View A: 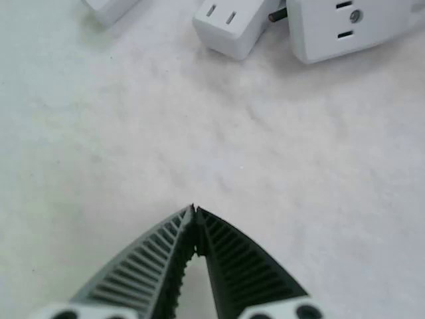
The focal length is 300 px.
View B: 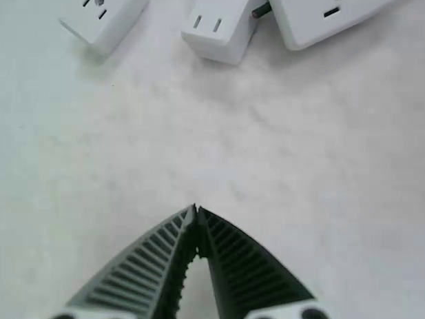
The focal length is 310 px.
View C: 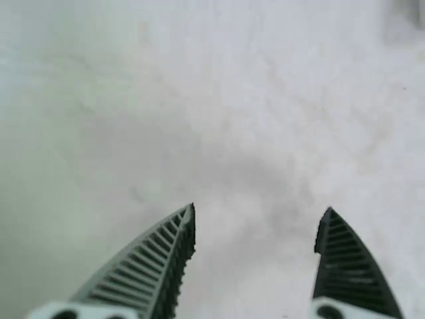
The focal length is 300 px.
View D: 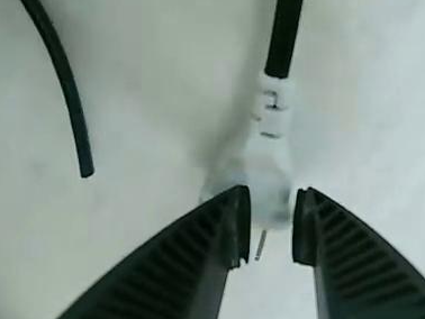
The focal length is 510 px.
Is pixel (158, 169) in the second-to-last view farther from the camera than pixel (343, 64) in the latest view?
yes
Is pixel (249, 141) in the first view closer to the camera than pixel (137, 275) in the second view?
no
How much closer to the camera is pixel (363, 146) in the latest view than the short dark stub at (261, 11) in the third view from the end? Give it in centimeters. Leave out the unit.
2
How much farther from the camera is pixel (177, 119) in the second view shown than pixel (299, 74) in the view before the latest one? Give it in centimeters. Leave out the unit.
4
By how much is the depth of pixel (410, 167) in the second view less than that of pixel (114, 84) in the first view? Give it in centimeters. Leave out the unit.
6
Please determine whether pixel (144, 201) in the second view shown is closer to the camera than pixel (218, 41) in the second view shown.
no
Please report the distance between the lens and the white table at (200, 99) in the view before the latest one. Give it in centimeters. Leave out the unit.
13
